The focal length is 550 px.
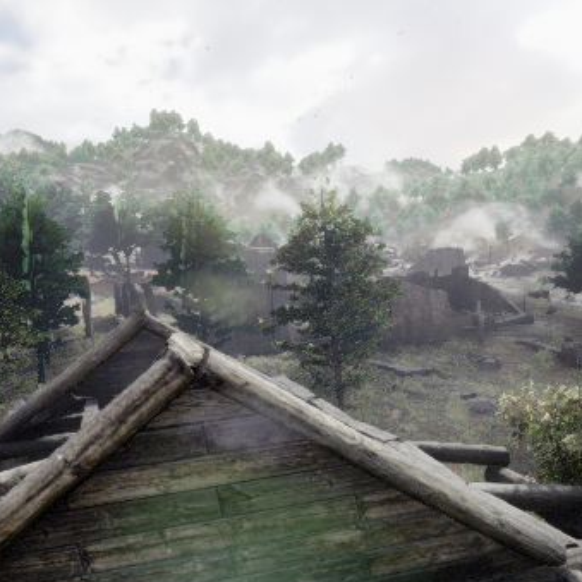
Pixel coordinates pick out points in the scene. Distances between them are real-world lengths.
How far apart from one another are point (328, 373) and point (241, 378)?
3258 centimetres

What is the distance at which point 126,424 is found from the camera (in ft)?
16.7

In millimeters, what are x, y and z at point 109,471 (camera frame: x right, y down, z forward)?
(-1814, 1804, 5125)

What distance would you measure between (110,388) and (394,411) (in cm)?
1595

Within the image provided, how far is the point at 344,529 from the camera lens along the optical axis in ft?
19.5

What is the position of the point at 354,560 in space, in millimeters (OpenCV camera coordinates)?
(705, 3065, 5997)

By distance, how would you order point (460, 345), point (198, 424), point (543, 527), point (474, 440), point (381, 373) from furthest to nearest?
point (460, 345), point (381, 373), point (474, 440), point (543, 527), point (198, 424)

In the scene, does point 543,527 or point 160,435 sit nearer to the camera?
point 160,435

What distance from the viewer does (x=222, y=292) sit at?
3162 cm

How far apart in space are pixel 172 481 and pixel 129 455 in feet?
1.71

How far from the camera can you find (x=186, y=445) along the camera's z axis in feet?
17.6

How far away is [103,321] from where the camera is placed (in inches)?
2118

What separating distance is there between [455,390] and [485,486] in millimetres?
26412

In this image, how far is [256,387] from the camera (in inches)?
219

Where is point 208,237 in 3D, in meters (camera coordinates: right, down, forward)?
(-4.87, -2.88, 31.82)

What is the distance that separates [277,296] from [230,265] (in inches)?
507

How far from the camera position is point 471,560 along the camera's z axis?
6468mm

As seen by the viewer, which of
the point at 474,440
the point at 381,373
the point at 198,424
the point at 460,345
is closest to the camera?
the point at 198,424

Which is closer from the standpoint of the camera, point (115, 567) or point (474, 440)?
point (115, 567)

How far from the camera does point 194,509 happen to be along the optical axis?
17.7ft

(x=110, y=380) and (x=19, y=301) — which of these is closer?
(x=110, y=380)

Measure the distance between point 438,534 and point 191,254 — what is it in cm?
2618

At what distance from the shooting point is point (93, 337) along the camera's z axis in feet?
140
